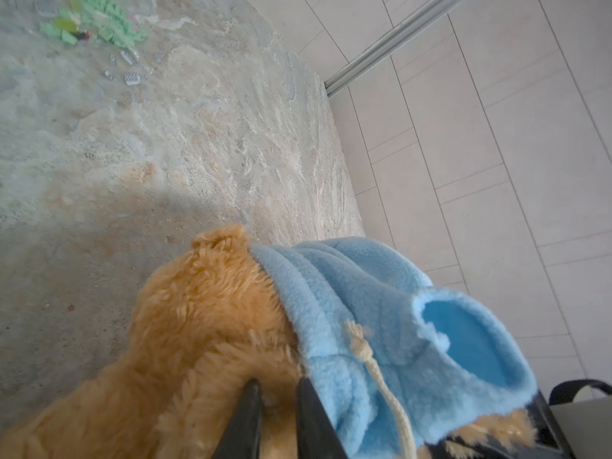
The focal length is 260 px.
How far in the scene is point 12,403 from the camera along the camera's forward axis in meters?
0.113

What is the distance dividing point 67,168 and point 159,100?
0.121 metres

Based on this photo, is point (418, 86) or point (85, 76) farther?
point (418, 86)

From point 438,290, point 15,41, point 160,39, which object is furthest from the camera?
point 160,39

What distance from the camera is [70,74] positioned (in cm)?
19.0

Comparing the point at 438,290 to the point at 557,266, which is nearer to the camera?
the point at 438,290

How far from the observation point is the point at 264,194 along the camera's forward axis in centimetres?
36.0

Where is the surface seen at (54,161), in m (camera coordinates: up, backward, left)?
(0.045, -0.163, 0.177)

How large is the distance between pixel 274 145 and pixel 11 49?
299 millimetres

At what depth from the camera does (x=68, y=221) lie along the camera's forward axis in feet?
0.523

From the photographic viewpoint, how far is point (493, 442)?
14.5 cm

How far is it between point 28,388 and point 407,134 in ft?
2.554

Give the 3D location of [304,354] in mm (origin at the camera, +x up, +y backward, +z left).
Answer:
(-42, -89, 1)

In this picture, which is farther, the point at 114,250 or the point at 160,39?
the point at 160,39

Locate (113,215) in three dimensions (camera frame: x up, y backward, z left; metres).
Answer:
(0.010, -0.185, 0.151)

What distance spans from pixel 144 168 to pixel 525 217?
698 mm

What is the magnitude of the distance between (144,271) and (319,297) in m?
0.161

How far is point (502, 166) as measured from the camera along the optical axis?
61.2cm

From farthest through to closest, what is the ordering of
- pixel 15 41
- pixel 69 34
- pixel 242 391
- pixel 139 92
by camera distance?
pixel 139 92, pixel 69 34, pixel 15 41, pixel 242 391

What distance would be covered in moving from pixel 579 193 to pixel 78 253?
2.554 ft

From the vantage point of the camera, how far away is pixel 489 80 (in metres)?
0.632

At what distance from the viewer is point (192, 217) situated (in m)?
0.246

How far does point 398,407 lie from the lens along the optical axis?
87 millimetres
